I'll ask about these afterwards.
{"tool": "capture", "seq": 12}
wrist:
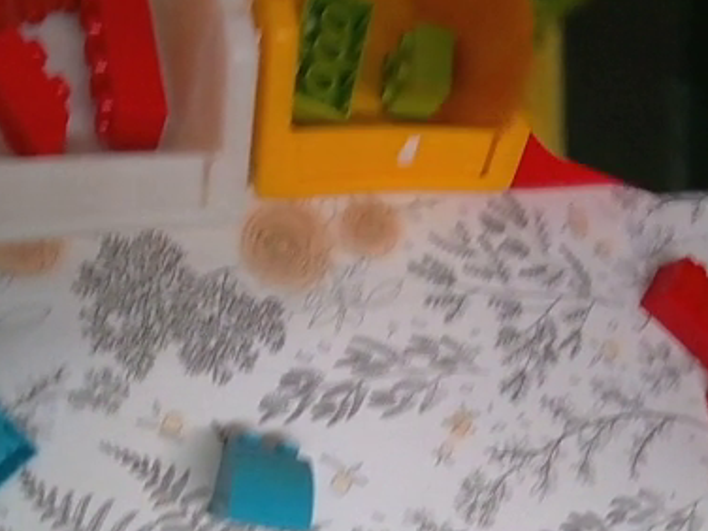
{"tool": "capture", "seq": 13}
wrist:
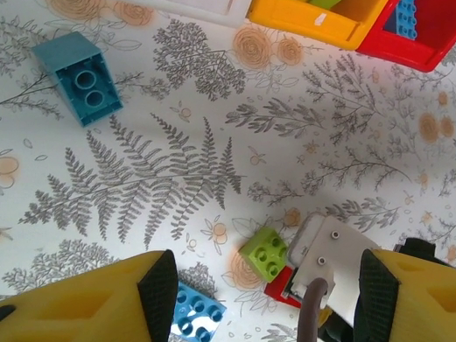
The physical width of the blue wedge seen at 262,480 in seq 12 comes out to 3.8cm.
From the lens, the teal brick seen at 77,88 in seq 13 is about 22.1cm away.
